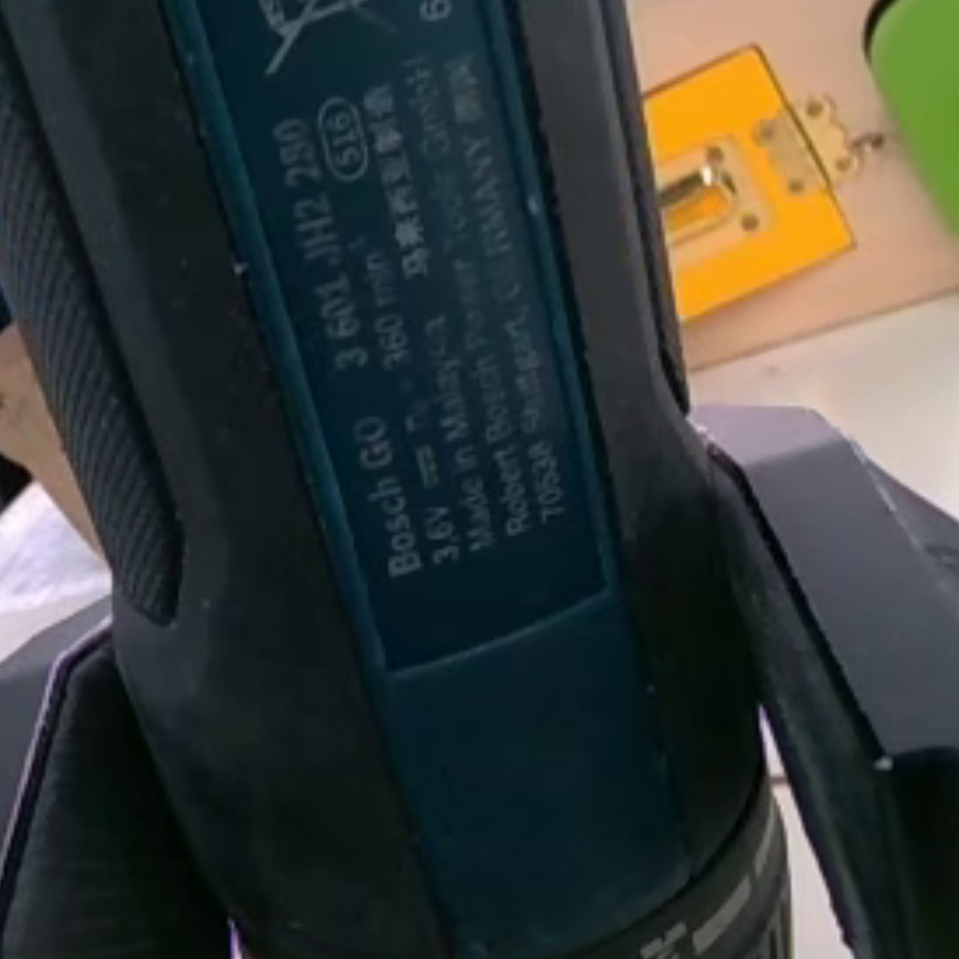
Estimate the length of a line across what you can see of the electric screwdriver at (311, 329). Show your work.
Actual span ~ 3.0 cm
Edge pixels: (56, 418), (652, 212)
Apparent span = sqrt((652 - 56)**2 + (418 - 212)**2) = 631 px
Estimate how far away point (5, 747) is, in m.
0.07
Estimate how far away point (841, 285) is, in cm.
39.3
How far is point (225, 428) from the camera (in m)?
0.06
